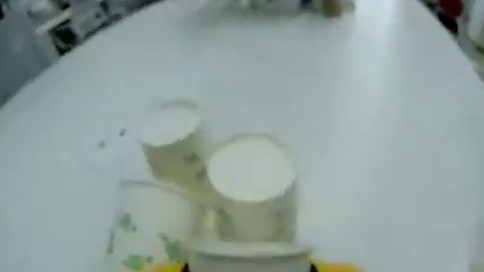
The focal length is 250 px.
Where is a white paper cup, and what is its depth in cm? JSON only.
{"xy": [174, 142], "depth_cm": 16.1}
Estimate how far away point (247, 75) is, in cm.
37.1
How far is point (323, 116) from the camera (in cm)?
29.5
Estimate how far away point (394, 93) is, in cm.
32.3
